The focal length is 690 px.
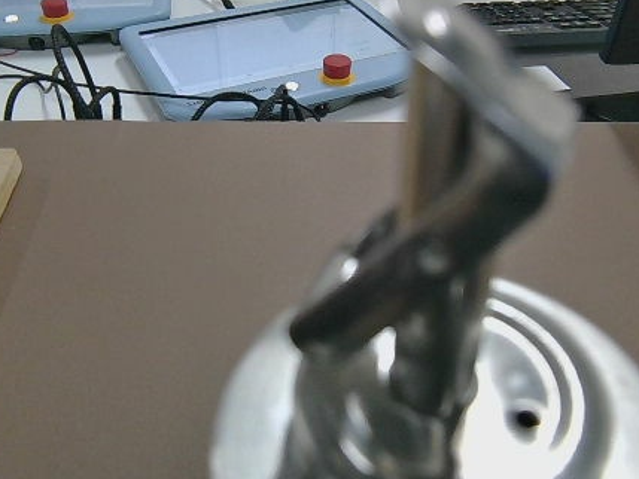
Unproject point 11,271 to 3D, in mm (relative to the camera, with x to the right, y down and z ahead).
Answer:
(-160, 17, 364)

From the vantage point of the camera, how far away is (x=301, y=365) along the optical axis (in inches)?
8.71

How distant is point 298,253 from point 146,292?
8.3cm

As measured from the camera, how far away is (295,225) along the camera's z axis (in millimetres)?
398

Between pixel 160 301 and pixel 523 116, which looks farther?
pixel 160 301

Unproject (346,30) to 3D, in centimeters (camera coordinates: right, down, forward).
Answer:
(3.1, -24.1, 78.4)

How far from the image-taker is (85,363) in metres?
0.320

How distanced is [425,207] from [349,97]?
0.552 metres

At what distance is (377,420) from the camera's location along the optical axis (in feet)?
0.638

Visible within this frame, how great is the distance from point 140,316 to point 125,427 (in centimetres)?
6.4

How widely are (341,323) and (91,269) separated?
0.230 meters

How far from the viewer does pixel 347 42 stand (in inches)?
30.08

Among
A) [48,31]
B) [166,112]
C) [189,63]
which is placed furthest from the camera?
[48,31]

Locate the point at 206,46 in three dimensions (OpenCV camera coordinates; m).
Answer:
(-0.123, -0.210, 0.745)

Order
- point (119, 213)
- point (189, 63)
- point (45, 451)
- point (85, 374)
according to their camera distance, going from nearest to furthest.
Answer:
point (45, 451)
point (85, 374)
point (119, 213)
point (189, 63)

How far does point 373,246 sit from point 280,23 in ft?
2.145

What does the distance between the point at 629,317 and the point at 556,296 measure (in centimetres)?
3.7

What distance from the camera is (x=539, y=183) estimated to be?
0.459 ft

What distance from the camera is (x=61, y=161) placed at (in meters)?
0.441

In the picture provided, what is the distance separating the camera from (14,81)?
2.418 feet

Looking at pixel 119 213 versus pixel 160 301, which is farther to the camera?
pixel 119 213

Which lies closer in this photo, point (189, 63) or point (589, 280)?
point (589, 280)

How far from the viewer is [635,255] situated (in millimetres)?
386
